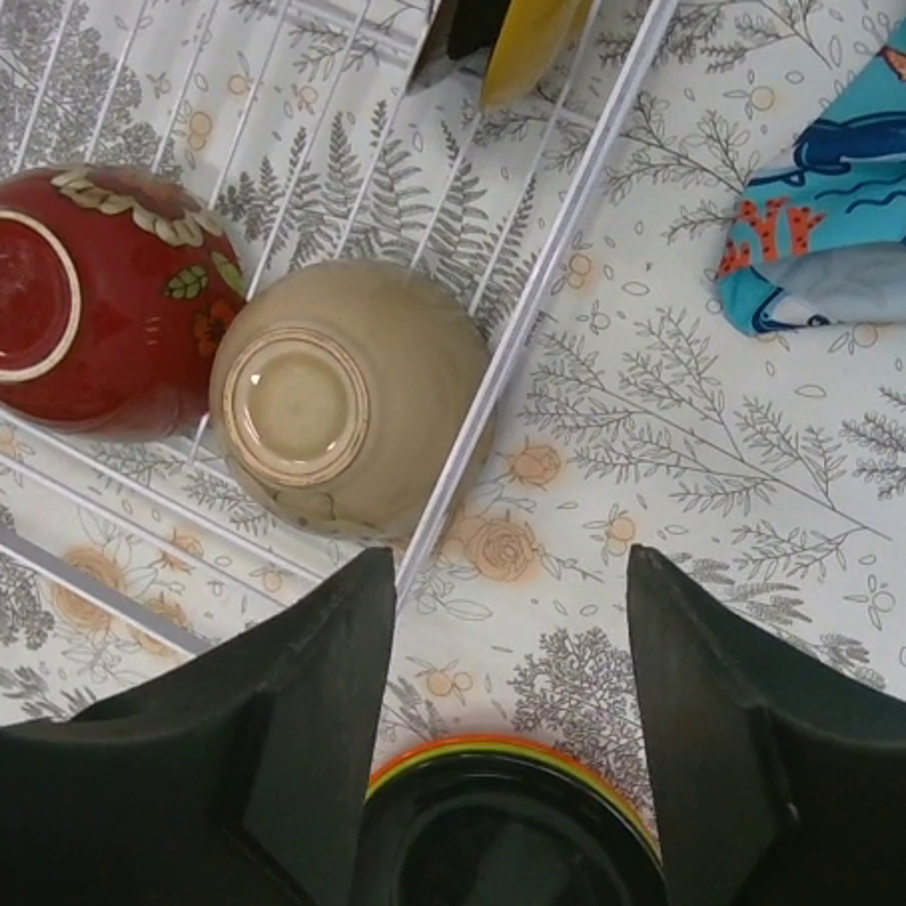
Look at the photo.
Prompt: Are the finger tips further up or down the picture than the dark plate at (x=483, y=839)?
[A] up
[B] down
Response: [A]

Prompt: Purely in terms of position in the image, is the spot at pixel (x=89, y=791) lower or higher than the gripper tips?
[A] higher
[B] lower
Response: [B]

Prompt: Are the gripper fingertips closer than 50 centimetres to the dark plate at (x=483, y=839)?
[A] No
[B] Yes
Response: [B]

